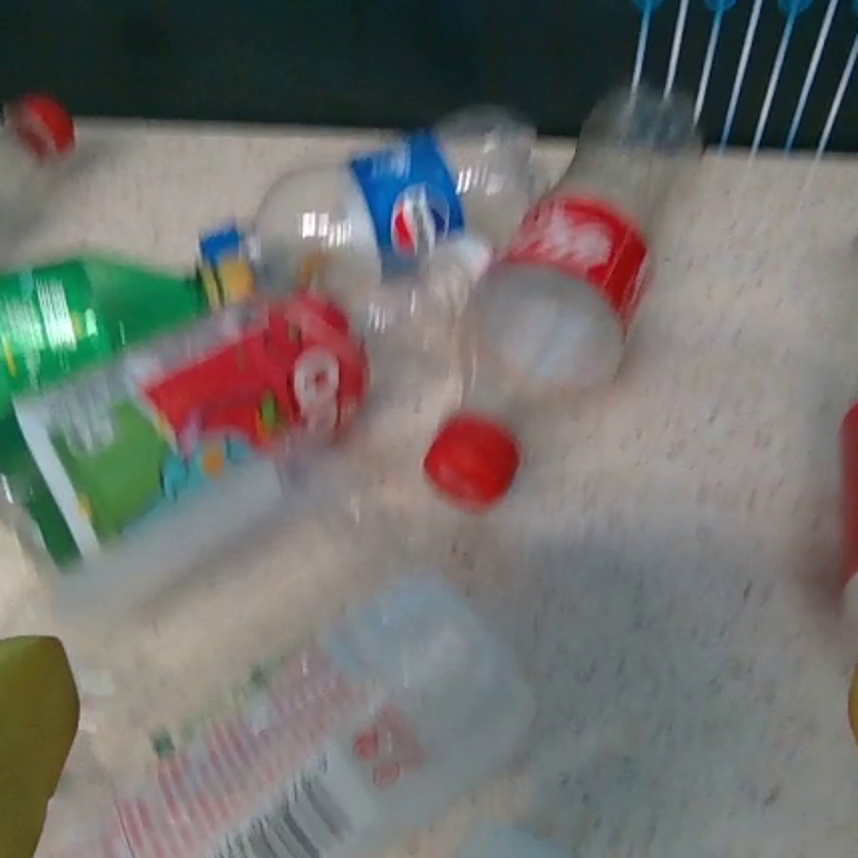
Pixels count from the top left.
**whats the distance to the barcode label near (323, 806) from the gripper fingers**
about 3.9 inches

